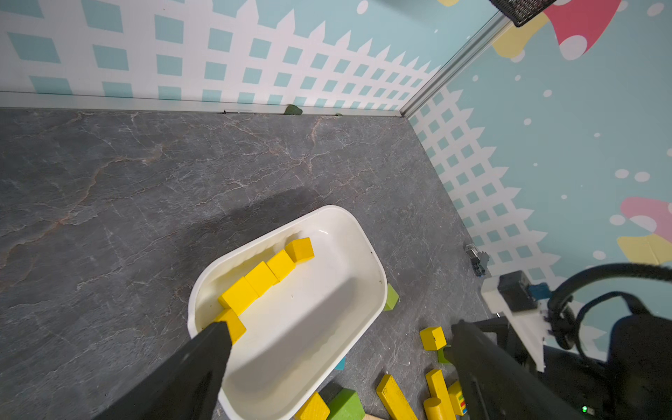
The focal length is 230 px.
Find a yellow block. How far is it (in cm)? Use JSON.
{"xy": [236, 299], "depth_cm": 26.7}
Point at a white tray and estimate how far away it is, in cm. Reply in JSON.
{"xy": [311, 317], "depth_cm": 33.5}
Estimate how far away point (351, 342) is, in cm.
28.6
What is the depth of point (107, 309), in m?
0.231
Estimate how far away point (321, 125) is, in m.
0.513
